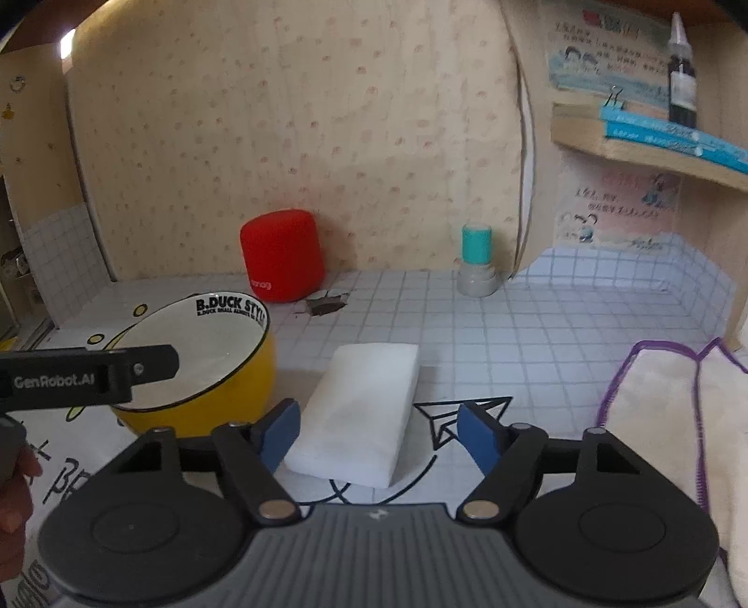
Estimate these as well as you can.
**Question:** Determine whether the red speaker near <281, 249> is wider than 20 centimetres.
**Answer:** No.

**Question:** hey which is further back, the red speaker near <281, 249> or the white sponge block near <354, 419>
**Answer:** The red speaker.

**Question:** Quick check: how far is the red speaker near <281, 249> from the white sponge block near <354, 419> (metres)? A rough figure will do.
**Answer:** 0.19 metres.

